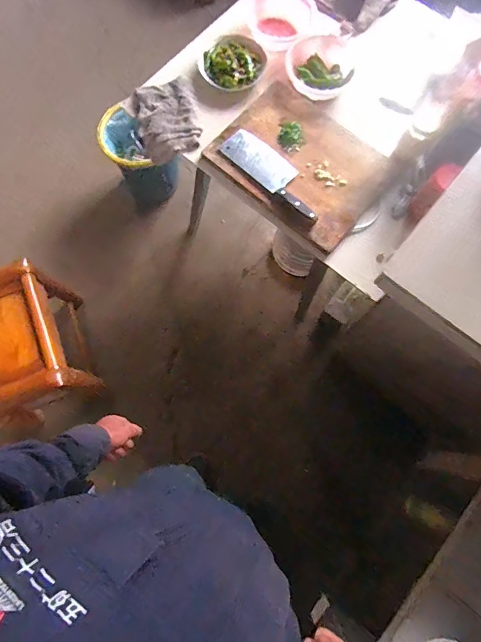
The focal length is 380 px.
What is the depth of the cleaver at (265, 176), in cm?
90.2
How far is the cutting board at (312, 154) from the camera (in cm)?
93.7
